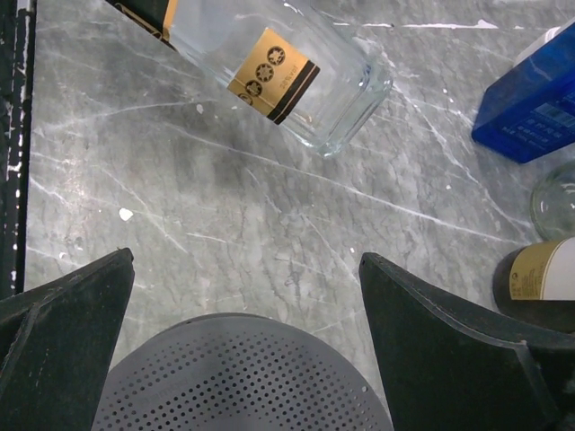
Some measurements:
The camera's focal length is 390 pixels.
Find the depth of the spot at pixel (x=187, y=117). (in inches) 12.5 in
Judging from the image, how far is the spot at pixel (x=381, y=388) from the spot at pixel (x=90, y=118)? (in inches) 12.3 in
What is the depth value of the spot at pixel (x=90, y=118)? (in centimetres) 30.2 cm
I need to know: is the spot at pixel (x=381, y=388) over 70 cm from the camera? No
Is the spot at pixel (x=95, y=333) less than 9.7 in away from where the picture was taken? Yes
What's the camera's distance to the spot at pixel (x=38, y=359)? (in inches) 3.3 in
